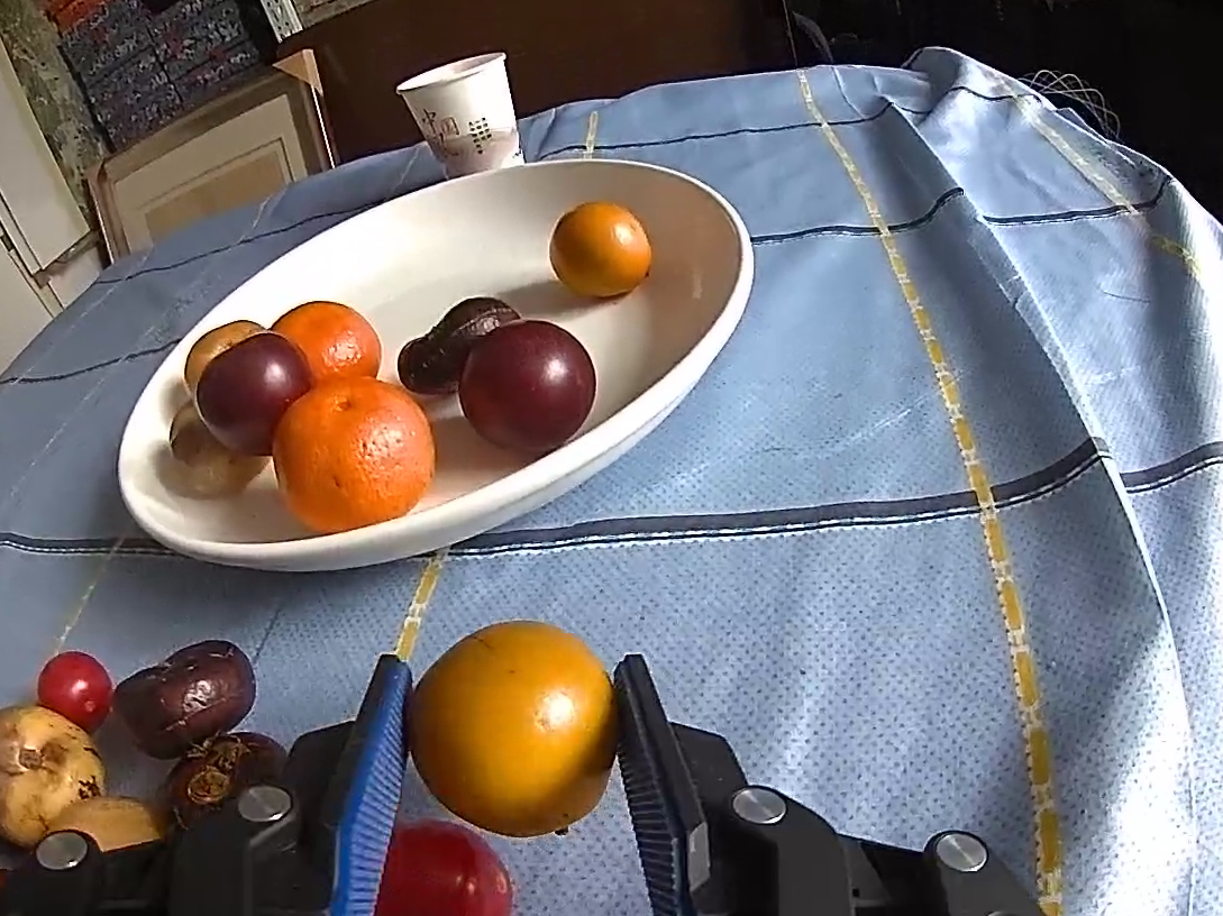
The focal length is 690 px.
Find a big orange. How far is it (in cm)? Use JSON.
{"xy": [356, 447], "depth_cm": 18.1}
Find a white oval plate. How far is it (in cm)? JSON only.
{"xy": [407, 259], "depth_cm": 33.9}
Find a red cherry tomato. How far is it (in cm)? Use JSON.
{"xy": [444, 892], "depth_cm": 11.1}
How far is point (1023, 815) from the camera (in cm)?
10.0
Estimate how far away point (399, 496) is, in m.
0.187
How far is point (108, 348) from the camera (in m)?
0.458
